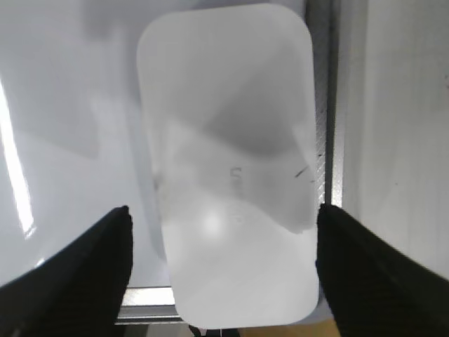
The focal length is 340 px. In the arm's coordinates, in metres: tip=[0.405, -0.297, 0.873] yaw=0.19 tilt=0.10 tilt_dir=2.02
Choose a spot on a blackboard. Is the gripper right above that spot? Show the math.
Blackboard: at (63, 140)
Spot straight below the gripper: (222, 214)
Error right in the image ≈ -0.073 m
Error up in the image ≈ 0.018 m
Image right, in the arm's axes = (cos(yaw), sin(yaw)) = (cos(0.19), sin(0.19)) = (0.982, 0.189)
Image up, in the arm's axes = (-sin(yaw), cos(yaw)) = (-0.189, 0.982)
Move = error right × image right + error up × image up = -0.073 × (0.982, 0.189) + 0.018 × (-0.189, 0.982) = (-0.075, 0.004) m
Goal = tip + move = (0.405, -0.297) + (-0.075, 0.004) = (0.330, -0.293) m
Length of the move = √((-0.075)² + 0.004²) = 0.075 m
Lined up (within 0.02 m)? 0.075 ≥ 0.02, so no
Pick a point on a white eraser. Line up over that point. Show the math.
White eraser: at (228, 161)
Spot straight below the gripper: (222, 214)
Error right in the image ≈ 0.002 m
Error up in the image ≈ 0.021 m
Image right, in the arm's axes = (cos(yaw), sin(yaw)) = (cos(0.19), sin(0.19)) = (0.982, 0.189)
Image up, in the arm's axes = (-sin(yaw), cos(yaw)) = (-0.189, 0.982)
Move = error right × image right + error up × image up = 0.002 × (0.982, 0.189) + 0.021 × (-0.189, 0.982) = (-0.002, 0.021) m
Goal = tip + move = (0.405, -0.297) + (-0.002, 0.021) = (0.403, -0.276) m
Length of the move = √((-0.002)² + 0.021²) = 0.021 m
Lined up before the move (within 0.02 m)? 0.021 ≥ 0.02, so no
